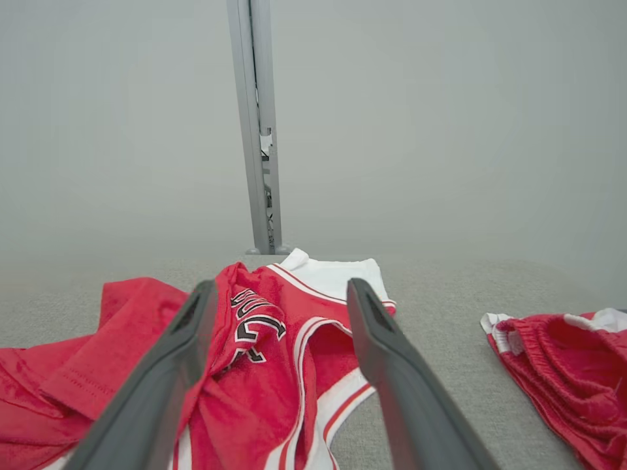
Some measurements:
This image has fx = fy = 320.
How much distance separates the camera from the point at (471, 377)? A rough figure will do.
Around 25 centimetres.
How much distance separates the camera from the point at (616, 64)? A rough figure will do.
Around 61 centimetres.
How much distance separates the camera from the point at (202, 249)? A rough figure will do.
Around 75 centimetres.
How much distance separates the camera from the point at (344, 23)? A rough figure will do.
Around 59 centimetres.
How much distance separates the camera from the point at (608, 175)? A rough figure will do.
Around 69 centimetres.
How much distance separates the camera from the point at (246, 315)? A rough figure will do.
Around 26 centimetres.
